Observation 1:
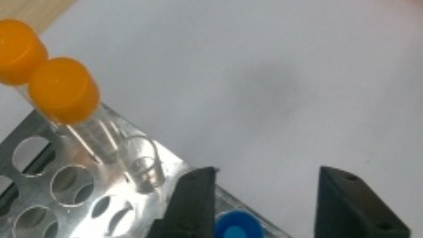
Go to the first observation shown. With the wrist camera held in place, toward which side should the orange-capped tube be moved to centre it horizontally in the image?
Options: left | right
right
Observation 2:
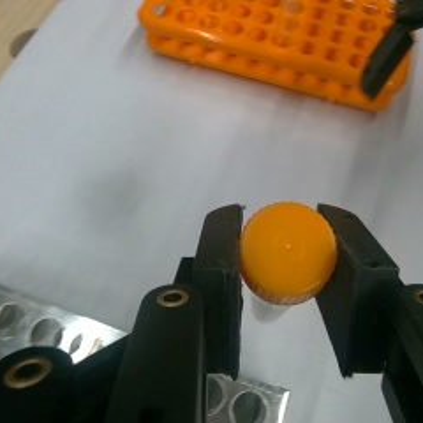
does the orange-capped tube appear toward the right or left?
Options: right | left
right
